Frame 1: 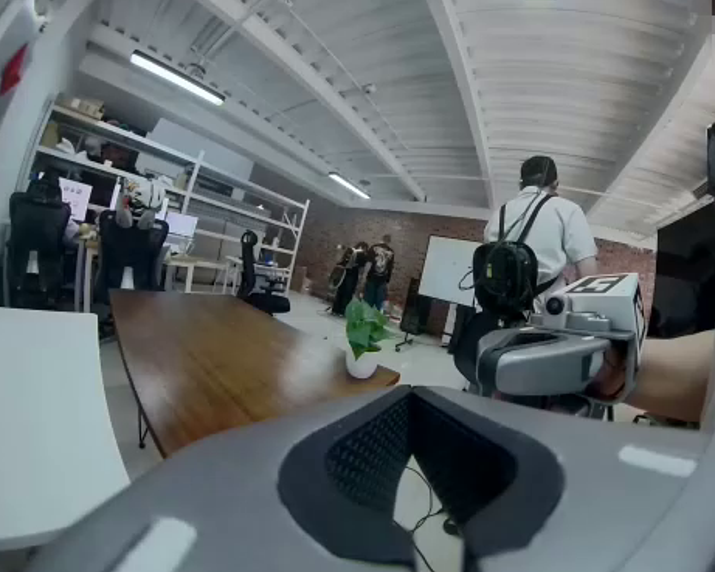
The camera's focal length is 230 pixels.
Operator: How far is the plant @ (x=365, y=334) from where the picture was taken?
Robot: approx. 57cm
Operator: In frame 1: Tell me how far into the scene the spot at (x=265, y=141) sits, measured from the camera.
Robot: approx. 352cm
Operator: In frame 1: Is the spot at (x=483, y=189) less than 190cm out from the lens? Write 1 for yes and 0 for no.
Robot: 0
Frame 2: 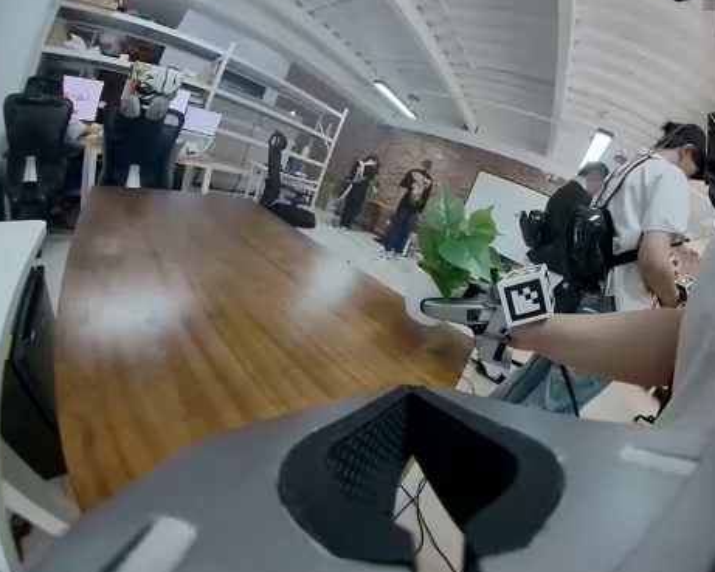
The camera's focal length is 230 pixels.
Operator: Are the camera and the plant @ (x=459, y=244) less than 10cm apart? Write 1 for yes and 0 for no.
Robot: 0
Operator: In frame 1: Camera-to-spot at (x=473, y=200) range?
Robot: approx. 409cm
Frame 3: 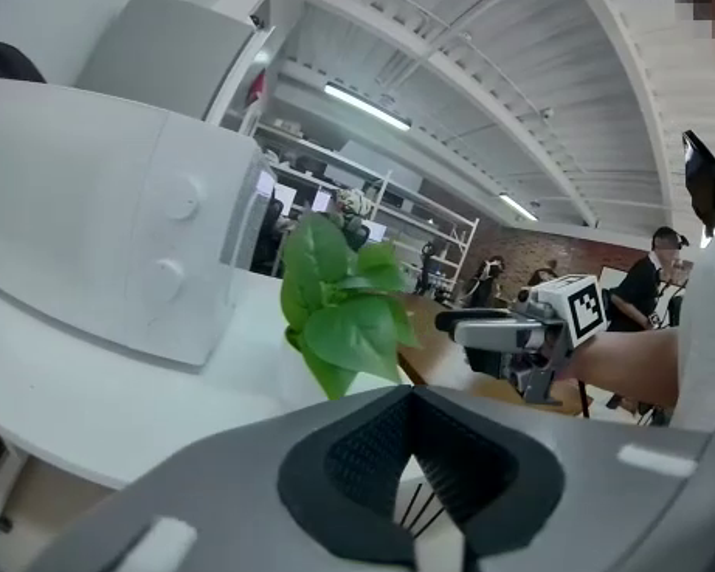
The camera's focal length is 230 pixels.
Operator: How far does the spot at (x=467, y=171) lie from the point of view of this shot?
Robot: approx. 360cm
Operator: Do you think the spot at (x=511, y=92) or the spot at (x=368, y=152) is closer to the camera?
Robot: the spot at (x=511, y=92)
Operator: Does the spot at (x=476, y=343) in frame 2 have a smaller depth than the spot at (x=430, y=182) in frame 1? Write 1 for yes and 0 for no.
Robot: 1
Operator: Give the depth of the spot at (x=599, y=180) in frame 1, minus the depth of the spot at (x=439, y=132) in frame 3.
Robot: -116cm
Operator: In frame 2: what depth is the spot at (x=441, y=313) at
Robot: approx. 34cm
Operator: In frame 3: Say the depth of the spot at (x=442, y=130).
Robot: approx. 303cm
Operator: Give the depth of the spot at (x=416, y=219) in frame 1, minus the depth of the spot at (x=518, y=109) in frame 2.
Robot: 242cm
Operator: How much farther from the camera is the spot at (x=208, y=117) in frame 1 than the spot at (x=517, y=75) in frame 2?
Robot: 113cm
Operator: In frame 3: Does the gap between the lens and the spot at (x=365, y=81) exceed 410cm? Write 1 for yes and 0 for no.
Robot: 0
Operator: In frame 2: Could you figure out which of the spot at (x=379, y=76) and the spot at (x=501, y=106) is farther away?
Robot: the spot at (x=379, y=76)
